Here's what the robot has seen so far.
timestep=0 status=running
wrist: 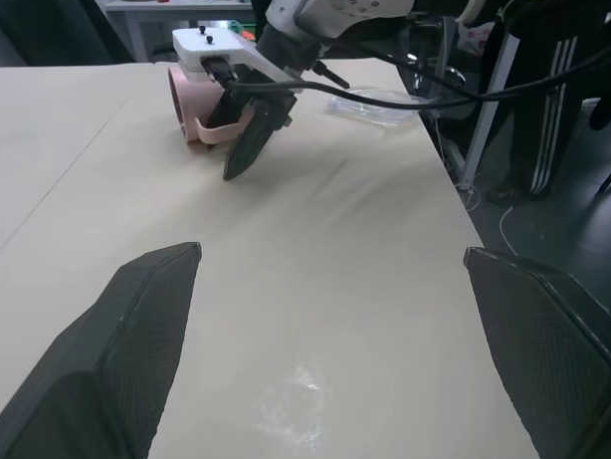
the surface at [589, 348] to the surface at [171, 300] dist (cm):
7.5
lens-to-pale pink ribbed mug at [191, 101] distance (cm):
41.2
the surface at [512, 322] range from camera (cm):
8.0
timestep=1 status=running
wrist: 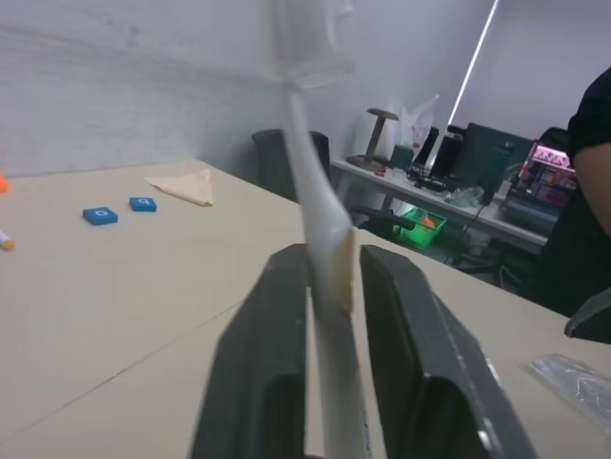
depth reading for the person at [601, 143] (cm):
57.7
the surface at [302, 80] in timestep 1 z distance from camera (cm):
10.3
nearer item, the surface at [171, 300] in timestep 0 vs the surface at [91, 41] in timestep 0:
surface at [171, 300] in timestep 0
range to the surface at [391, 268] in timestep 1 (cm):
8.0
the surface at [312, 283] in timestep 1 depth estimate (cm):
9.6
